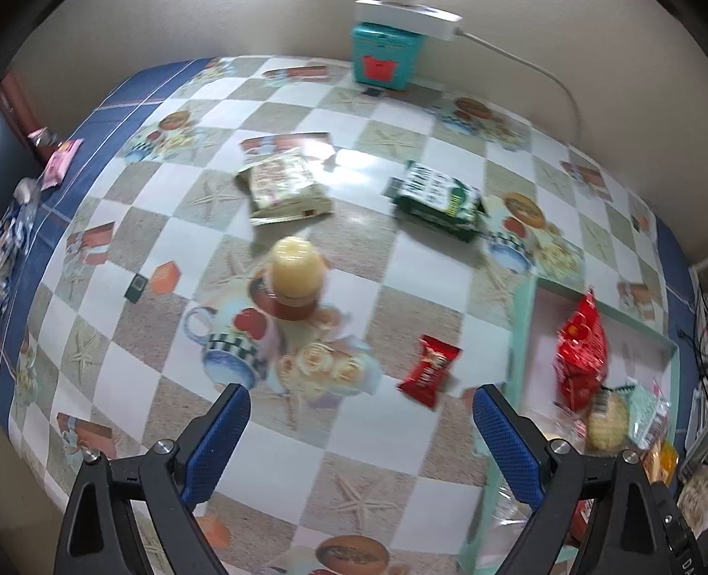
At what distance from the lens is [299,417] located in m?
0.171

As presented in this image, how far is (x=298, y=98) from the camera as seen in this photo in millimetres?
289

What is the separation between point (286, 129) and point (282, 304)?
0.192 meters

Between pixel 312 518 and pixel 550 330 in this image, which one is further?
pixel 550 330

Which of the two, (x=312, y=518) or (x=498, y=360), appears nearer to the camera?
(x=312, y=518)

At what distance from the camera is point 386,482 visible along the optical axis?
0.158 m

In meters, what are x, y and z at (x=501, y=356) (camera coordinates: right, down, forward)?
(0.112, 0.051, 0.193)

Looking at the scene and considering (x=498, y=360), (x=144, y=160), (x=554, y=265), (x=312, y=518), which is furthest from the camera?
(x=144, y=160)

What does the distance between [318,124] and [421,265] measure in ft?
0.618

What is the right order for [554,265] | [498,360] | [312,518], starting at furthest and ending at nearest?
[554,265] → [498,360] → [312,518]

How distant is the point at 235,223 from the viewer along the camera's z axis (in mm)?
220

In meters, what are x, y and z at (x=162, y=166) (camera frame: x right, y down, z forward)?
(-0.210, -0.137, 0.244)

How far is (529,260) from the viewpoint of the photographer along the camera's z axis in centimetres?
22.6

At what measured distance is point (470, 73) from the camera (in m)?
0.295

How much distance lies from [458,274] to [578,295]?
0.110 metres

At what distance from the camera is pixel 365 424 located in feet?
0.563

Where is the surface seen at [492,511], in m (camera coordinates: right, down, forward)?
(0.088, 0.141, 0.124)

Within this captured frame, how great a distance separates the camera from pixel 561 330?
0.628 feet

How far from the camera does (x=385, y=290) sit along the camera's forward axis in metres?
0.206

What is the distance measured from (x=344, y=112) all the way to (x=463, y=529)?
1.340 ft

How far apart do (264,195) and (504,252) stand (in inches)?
8.14

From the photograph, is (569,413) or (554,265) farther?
(554,265)

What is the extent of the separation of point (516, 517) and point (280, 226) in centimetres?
27.5
